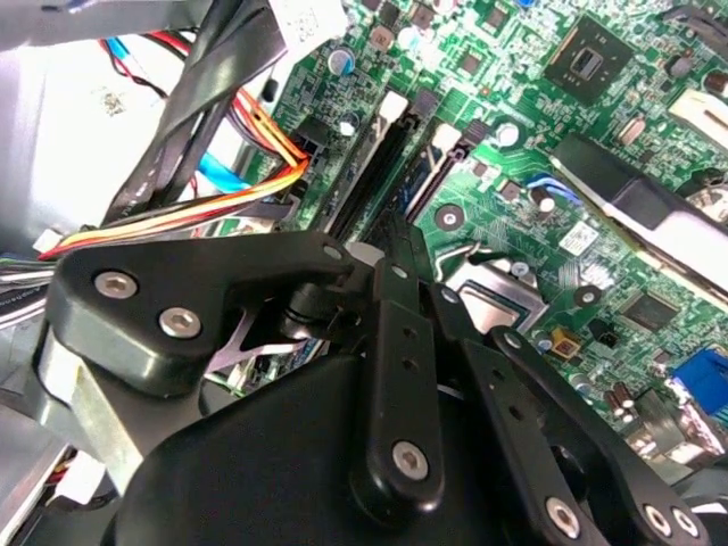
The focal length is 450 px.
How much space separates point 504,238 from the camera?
18.8 centimetres

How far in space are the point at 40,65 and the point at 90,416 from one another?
0.170m

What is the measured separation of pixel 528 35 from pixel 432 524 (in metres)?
0.148

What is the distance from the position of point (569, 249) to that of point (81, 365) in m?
0.179

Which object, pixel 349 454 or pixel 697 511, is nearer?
pixel 349 454

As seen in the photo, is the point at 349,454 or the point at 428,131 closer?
the point at 349,454

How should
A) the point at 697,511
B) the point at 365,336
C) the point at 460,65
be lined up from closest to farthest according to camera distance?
the point at 365,336 → the point at 460,65 → the point at 697,511

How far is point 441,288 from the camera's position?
0.137 metres

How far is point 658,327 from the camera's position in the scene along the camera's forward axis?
20.5cm

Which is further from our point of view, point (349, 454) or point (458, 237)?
point (458, 237)

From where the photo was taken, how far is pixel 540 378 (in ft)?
0.367

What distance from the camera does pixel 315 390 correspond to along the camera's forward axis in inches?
3.08

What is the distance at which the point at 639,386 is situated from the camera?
0.228m

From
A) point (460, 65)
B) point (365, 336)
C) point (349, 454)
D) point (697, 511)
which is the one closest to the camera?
point (349, 454)

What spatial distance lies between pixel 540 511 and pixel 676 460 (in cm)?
19.2

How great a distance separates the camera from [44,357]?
78 millimetres

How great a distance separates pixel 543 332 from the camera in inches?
8.26

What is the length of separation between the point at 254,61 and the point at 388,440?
0.079m

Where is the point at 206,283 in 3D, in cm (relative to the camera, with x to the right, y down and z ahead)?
(-3.0, 0.3, 8.6)

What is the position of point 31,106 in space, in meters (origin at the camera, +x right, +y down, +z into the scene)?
(-0.137, -0.067, 0.184)

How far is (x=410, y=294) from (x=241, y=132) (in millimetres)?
66

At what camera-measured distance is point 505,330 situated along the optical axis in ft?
0.417

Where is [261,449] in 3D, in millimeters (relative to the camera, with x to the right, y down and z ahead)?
(-14, 25, 63)
